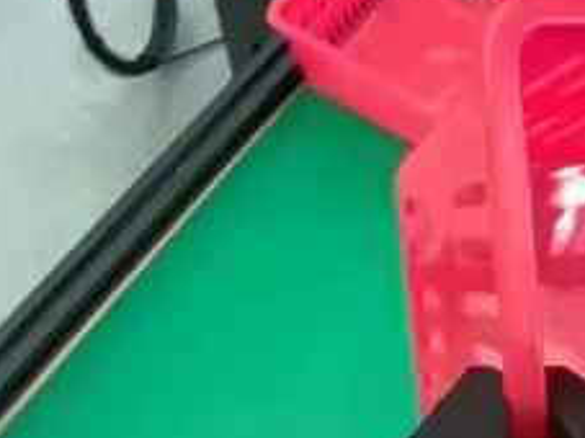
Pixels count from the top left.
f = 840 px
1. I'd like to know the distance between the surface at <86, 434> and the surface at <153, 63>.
109.8 cm
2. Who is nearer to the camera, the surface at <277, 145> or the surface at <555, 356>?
the surface at <555, 356>
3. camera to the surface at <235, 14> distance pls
89.4 cm
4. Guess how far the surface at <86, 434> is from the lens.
37.0 cm
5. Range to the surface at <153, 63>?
140.7 cm
